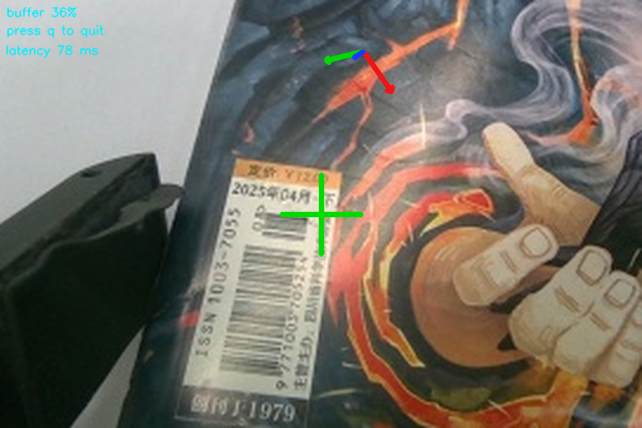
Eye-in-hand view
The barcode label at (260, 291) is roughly 1.8 centimetres across.
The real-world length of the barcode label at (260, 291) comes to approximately 4.0 centimetres.
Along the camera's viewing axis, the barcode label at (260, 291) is 7.9 centimetres out.
